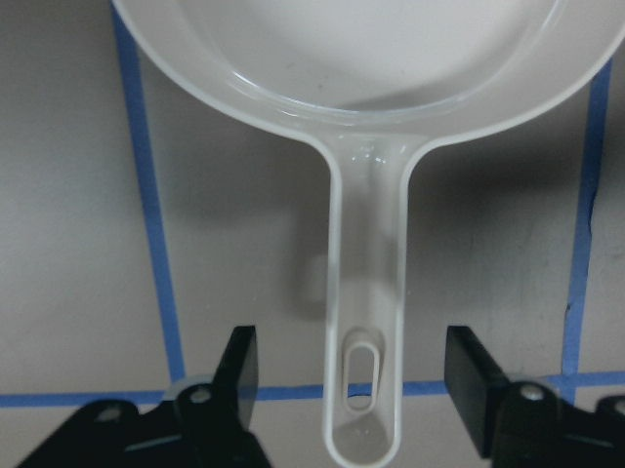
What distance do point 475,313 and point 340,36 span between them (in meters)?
0.171

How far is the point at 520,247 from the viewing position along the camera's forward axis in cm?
25.7

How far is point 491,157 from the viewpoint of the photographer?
244 mm

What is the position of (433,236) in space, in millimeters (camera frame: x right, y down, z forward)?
(63, 2, 255)

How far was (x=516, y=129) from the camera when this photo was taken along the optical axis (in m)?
0.240

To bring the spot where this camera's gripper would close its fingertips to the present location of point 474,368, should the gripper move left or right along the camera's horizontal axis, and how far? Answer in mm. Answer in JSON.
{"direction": "right", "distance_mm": 31}

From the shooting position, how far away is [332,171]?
0.174m

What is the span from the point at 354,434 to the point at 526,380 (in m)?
0.094

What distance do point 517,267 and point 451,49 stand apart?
4.94 inches

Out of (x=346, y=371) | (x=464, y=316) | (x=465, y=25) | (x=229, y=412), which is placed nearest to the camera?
(x=229, y=412)

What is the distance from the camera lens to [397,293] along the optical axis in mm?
177

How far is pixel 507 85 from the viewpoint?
21.0 centimetres

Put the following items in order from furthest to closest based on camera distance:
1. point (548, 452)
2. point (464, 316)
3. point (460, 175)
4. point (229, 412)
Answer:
point (464, 316) > point (460, 175) > point (229, 412) > point (548, 452)

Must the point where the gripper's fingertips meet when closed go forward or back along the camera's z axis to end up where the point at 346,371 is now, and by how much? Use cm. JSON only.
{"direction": "forward", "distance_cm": 2.7}

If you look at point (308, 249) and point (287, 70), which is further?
point (308, 249)

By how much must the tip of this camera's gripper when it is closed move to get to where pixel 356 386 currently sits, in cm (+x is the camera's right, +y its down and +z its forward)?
(1.1, 5.5, 11.9)

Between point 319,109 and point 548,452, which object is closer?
point 548,452

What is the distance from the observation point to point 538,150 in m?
0.243

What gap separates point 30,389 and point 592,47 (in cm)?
34.9

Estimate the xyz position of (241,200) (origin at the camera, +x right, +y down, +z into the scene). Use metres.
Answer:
(-0.043, -0.018, 0.250)

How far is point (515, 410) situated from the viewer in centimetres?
9.9

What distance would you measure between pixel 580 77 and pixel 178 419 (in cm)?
18.3

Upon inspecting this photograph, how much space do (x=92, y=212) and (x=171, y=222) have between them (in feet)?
0.143

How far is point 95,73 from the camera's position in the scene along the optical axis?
23.2cm

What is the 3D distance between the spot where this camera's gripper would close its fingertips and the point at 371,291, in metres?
0.030

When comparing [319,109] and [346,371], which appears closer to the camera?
[346,371]

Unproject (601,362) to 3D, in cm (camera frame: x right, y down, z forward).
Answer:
(17.1, 7.9, 27.7)
